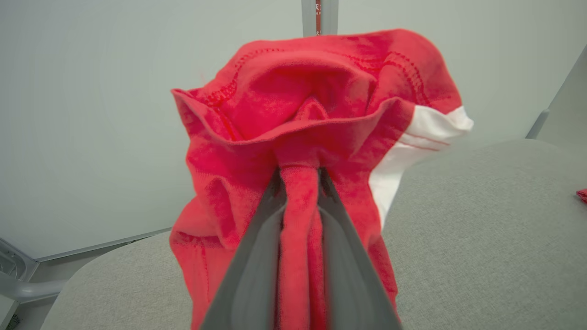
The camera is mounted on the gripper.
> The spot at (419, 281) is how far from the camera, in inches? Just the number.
11.3
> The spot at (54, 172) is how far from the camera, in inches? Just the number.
21.4
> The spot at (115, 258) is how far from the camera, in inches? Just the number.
14.4
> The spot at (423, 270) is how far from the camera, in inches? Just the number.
11.8
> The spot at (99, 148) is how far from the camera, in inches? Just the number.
21.2
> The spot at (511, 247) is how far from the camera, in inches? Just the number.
12.3
